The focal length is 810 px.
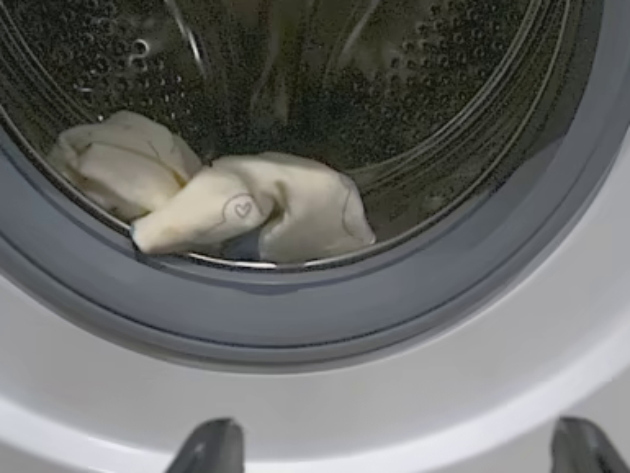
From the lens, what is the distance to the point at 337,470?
43.8 cm

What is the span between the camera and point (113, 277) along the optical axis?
0.42 meters

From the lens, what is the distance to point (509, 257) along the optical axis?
0.38 m

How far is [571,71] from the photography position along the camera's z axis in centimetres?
35.4

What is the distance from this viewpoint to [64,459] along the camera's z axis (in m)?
0.42

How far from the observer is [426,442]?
434 millimetres

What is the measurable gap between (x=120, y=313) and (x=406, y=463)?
0.17 meters

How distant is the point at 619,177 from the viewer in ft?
1.20

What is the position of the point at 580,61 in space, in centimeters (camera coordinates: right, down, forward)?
(11.5, -7.6, 34.9)

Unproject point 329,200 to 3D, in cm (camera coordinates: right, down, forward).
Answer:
(0.9, -1.9, 45.2)

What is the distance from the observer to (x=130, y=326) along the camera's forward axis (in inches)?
15.74

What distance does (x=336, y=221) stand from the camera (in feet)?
1.50

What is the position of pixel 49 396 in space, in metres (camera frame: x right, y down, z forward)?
(-0.134, 0.083, 0.418)

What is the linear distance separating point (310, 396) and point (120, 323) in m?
0.10
